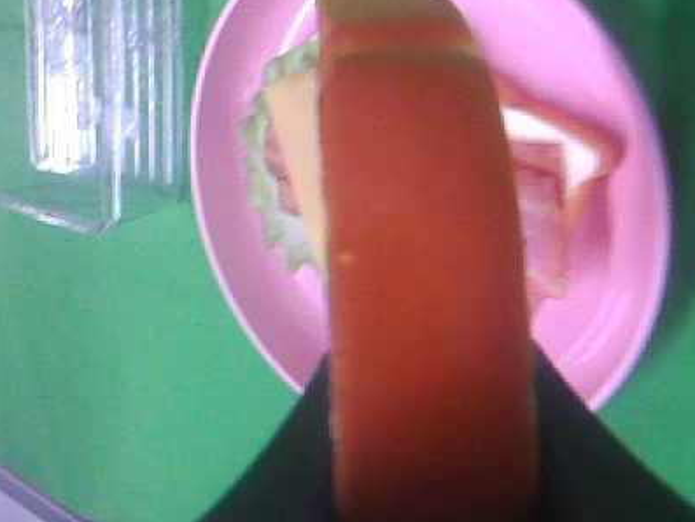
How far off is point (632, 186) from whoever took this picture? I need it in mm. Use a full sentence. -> The camera sees point (632, 186) at a depth of 294 millimetres.
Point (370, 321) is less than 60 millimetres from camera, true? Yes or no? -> no
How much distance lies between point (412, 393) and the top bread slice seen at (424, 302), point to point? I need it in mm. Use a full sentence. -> The real-world distance between point (412, 393) and the top bread slice seen at (424, 302) is approximately 8 millimetres.
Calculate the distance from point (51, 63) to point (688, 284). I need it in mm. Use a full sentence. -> The actual distance between point (51, 63) and point (688, 284) is close to 355 millimetres.
